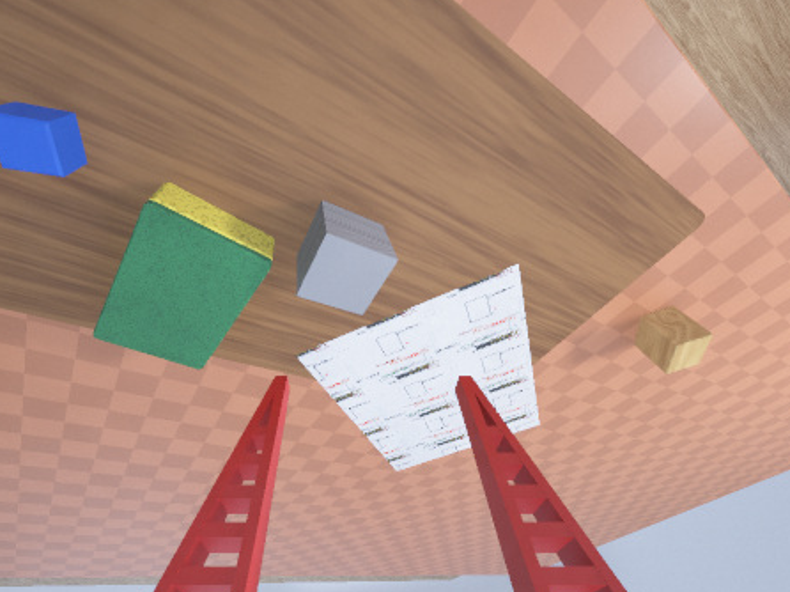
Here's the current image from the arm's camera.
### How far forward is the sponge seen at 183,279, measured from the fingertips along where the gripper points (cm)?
7.9 centimetres

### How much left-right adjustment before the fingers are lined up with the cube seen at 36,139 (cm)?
15.8 centimetres to the left

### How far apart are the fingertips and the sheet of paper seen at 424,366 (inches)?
8.5 inches

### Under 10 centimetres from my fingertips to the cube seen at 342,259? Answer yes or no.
Yes

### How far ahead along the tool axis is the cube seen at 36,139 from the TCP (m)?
0.081 metres

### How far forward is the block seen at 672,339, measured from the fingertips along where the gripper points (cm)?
13.2 centimetres

